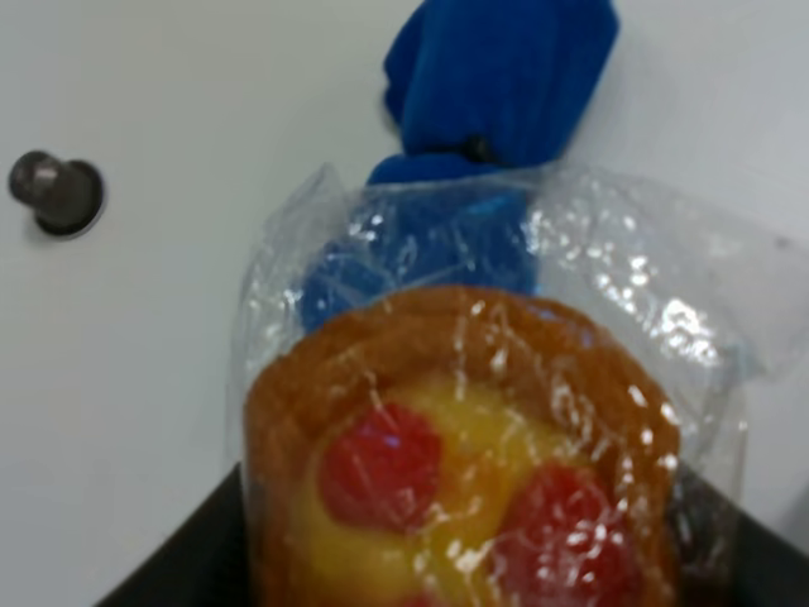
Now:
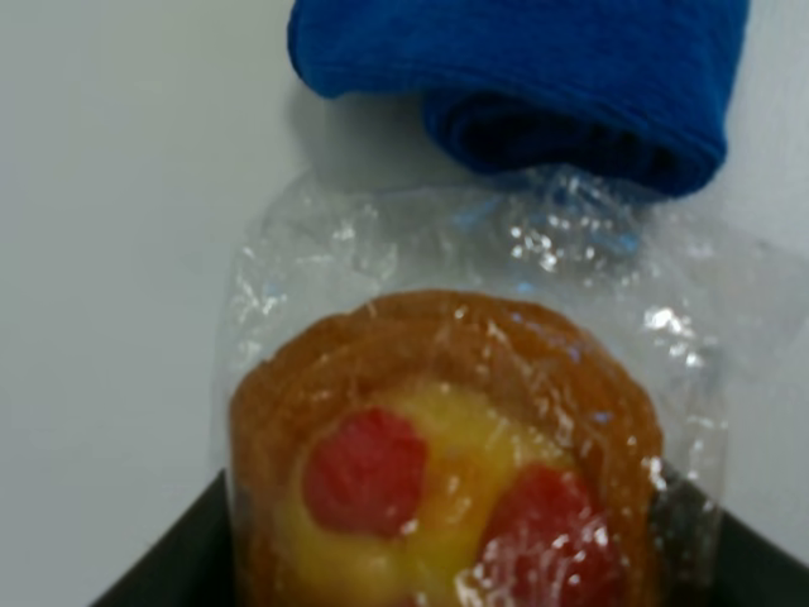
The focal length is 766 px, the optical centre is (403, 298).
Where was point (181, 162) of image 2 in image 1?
[211, 367]
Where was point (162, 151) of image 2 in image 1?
[199, 360]
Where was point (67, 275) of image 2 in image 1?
[135, 444]
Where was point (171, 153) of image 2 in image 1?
[205, 362]
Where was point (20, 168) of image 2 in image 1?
[102, 371]
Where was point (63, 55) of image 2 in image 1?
[131, 294]
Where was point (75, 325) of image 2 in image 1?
[141, 479]
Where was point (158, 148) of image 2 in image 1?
[196, 358]
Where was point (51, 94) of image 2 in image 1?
[123, 320]
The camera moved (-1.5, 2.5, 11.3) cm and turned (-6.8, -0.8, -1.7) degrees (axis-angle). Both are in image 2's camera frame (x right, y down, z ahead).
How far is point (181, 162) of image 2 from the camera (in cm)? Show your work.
Match in image 1: (211, 367)
Lens distortion: small
Corrected for the turn = (211, 367) rotated by (6.8, 0.8, 1.7) degrees = (222, 270)
Parallax in y = 270 - 162 = 108 px
Pixels from centre = 270 - 298 = -28 px
Depth = (focal length * move down - pixels from centre * move ahead) / parallax = (766 * 2.5 - (-28) * 11.3) / 108 = (1915 - (-316.4)) / 108 = 2231.4 / 108 = 20.7 cm
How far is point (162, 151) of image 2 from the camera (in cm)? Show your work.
Match in image 1: (199, 360)
Lens distortion: small
Corrected for the turn = (199, 360) rotated by (6.8, 0.8, 1.7) degrees = (210, 263)
Parallax in y = 263 - 151 = 112 px
Pixels from centre = 263 - 298 = -35 px
Depth = (focal length * move down - pixels from centre * move ahead) / parallax = (766 * 2.5 - (-35) * 11.3) / 112 = (1915 - (-395.5)) / 112 = 2310.5 / 112 = 20.6 cm
